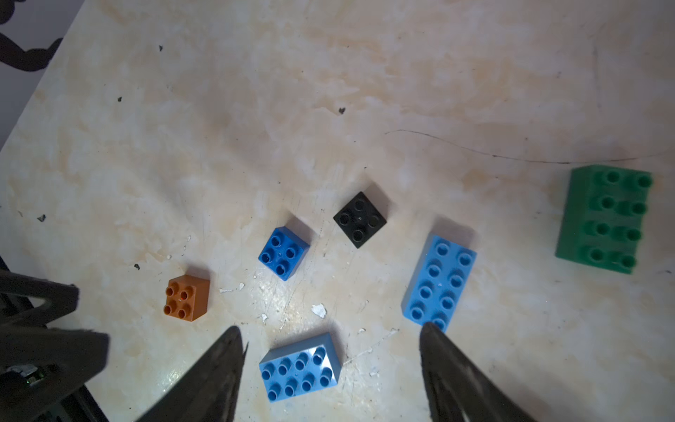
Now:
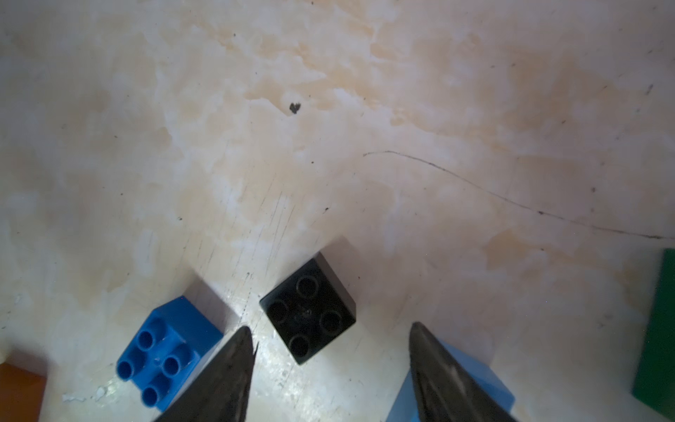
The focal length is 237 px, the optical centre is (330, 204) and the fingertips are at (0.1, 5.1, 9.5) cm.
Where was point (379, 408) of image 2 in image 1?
[404, 277]
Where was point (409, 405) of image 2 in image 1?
[420, 271]
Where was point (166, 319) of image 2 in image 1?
[282, 232]
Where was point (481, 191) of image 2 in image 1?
[457, 147]
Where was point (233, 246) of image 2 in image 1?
[311, 195]
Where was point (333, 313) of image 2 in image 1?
[374, 217]
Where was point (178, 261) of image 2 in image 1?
[280, 207]
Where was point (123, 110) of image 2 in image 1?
[239, 123]
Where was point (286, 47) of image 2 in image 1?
[334, 75]
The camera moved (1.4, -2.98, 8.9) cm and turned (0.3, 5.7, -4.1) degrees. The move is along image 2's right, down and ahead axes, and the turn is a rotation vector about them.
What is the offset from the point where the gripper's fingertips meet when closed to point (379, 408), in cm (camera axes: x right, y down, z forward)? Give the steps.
In image 1: (404, 277)
Lens distortion: small
With the camera's turn undone = (404, 277) rotated by (-0.3, -5.7, 4.1) degrees = (374, 281)
Disparity in y = 281 - 408 = -127 px
Pixels from centre = 281 - 204 = 77 px
Depth = (focal length * move down - pixels from centre * move ahead) / disparity = (237 * (-2.98) - 77 * 8.9) / (-127) = (-706.26 - 685.3) / (-127) = -1391.56 / (-127) = 11.0 cm
Right of the camera ≈ 2.3 cm
Down from the camera ≈ 8.9 cm
Offset = (right, down, depth) - fingertips = (2.3, 8.9, 11.0) - (0.1, 5.1, 9.5) = (2.2, 3.8, 1.5) cm
Between the fingers? no
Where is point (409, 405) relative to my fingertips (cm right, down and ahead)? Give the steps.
In image 1: (420, 271)
Lens distortion: small
With the camera's turn undone = (420, 271) rotated by (-0.3, -5.7, 4.1) degrees = (389, 276)
Disparity in y = 276 - 405 = -129 px
Pixels from centre = 276 - 204 = 72 px
Depth = (focal length * move down - pixels from centre * move ahead) / disparity = (237 * (-2.98) - 72 * 8.9) / (-129) = (-706.26 - 640.8) / (-129) = -1347.06 / (-129) = 10.4 cm
Right of the camera ≈ 3.5 cm
Down from the camera ≈ 8.2 cm
Offset = (right, down, depth) - fingertips = (3.5, 8.2, 10.4) - (0.1, 5.1, 9.5) = (3.4, 3.1, 0.9) cm
Between the fingers? no
